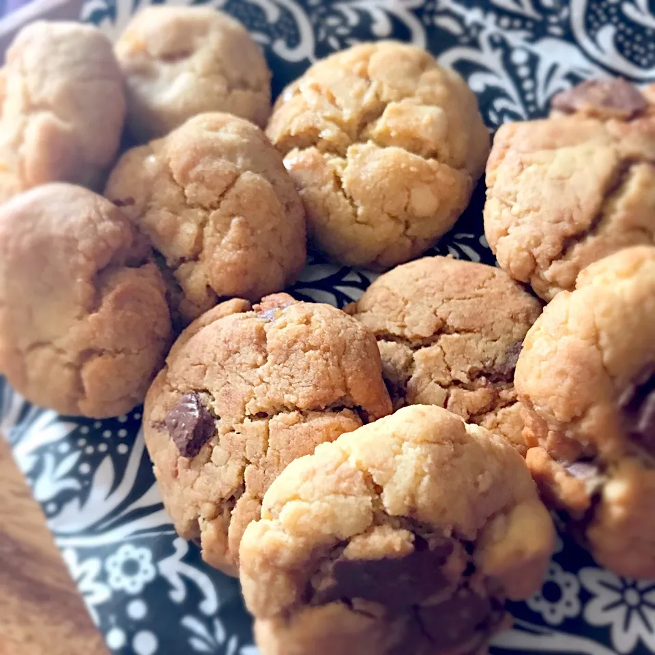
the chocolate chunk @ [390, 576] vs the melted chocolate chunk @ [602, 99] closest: The chocolate chunk.
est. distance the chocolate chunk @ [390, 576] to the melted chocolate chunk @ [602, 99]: 5 inches.
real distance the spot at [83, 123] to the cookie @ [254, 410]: 4 inches.
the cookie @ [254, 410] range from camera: 9 inches.
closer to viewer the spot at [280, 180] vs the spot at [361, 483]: The spot at [361, 483].
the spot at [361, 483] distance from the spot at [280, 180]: 4 inches.
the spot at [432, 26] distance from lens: 12 inches.
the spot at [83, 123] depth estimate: 11 inches.
